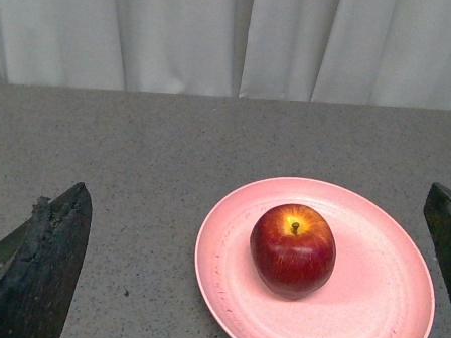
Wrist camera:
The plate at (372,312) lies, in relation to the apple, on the right side of it in the image.
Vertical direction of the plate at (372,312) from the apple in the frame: down
